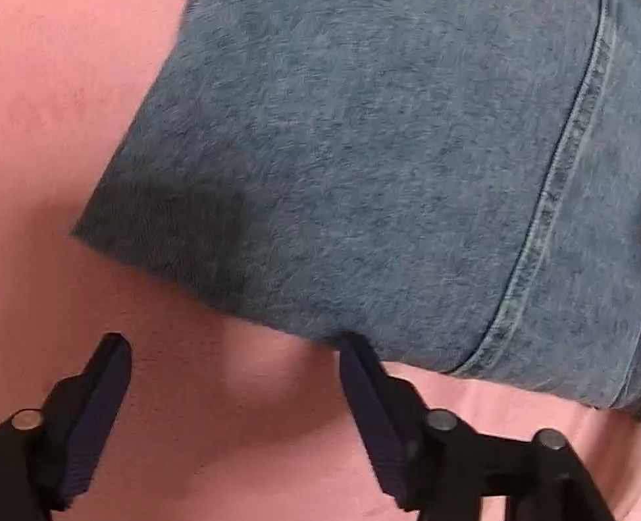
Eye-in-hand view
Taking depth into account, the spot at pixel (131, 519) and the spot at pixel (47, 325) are 0.086 metres apart.
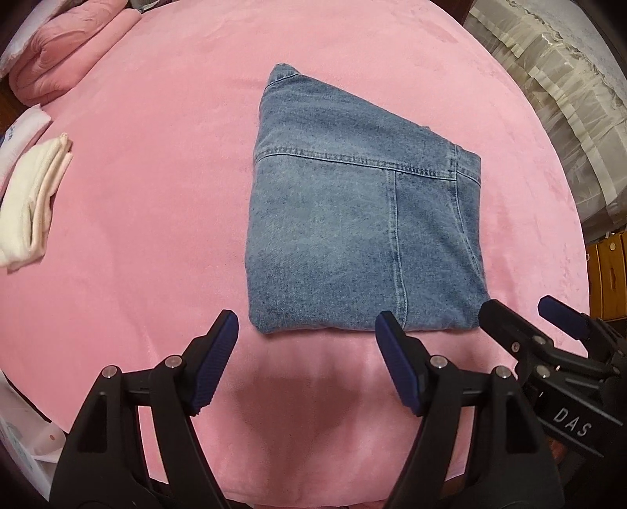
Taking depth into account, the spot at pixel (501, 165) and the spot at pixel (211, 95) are 0.521 metres apart.
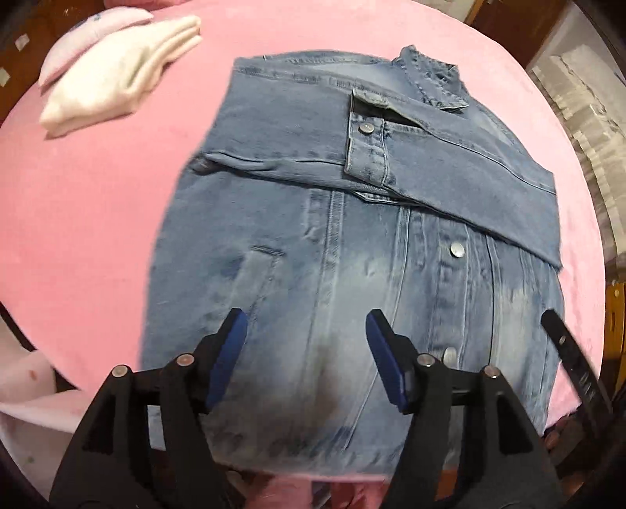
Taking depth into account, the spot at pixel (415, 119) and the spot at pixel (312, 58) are 0.206 metres apart.
